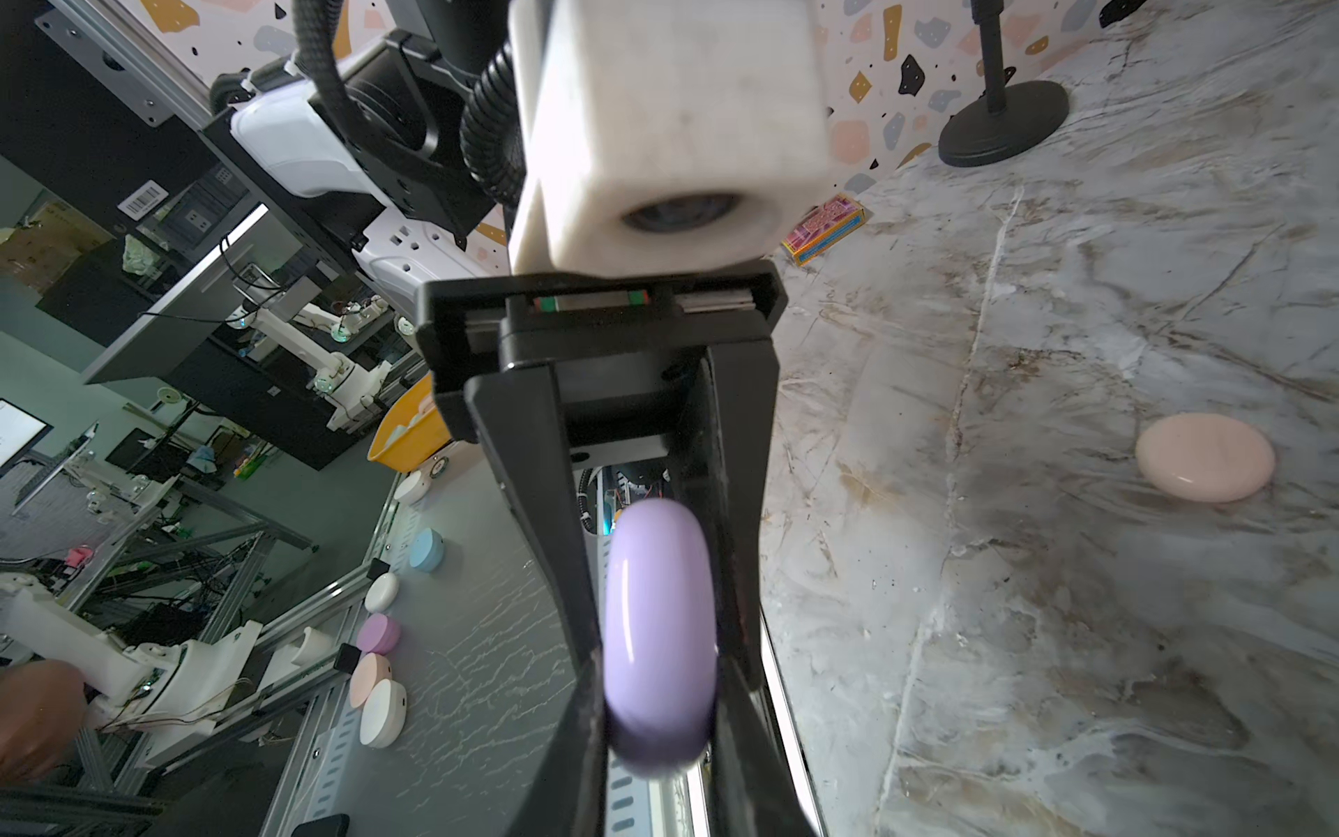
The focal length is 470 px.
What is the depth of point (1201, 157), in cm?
37.0
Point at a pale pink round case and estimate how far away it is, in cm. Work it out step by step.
Pixel: (1204, 457)
Edges: (1201, 502), (1209, 413)
Size in the image = sqrt((1209 - 1201)^2 + (502 - 413)^2) = 89 px
Actual size: about 4.7 cm
Depth = focal length * actual size / size in the image = 470 * 4.7 / 89 = 24.8 cm
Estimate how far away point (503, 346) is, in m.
0.12
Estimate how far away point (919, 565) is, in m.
0.31
